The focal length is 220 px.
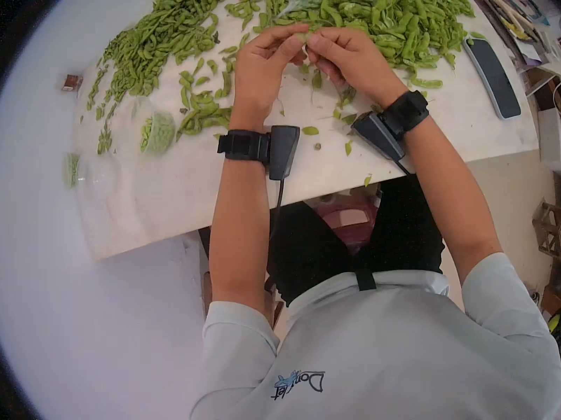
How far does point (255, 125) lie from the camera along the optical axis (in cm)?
24.4

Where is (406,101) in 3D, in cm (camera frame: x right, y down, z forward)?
(13.3, -12.3, 18.4)

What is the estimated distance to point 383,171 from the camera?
26.7 cm

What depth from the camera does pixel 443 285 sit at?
331 mm

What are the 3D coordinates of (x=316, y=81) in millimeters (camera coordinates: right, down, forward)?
(45, -182, 262)

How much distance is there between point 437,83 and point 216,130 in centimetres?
34.8

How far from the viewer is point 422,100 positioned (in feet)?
0.587

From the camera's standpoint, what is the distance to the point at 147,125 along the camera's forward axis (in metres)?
0.326

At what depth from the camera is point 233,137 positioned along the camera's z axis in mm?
246

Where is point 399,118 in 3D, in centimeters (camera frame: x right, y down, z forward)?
(13.2, -10.7, 20.1)

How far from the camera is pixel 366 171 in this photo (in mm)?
272

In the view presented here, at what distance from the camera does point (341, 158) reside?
0.277 metres

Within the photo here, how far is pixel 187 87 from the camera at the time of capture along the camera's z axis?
0.308m
